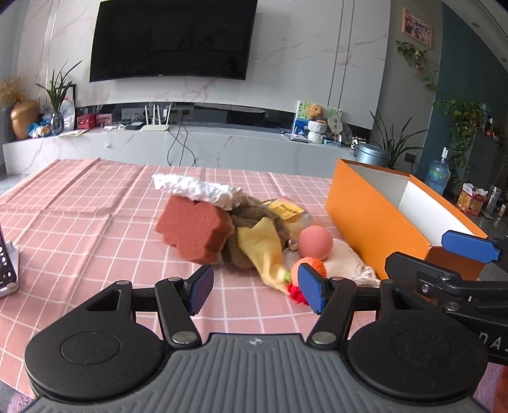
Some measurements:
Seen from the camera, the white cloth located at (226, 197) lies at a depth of 27.8 cm.
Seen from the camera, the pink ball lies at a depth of 31.0 cm.
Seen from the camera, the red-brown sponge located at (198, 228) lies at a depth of 27.3 cm.
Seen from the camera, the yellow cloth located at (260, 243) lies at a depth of 29.6 cm.
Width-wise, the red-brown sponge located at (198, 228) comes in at 7.2 cm.
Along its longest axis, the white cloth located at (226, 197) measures 12.6 cm.
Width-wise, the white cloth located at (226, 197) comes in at 2.5 cm.
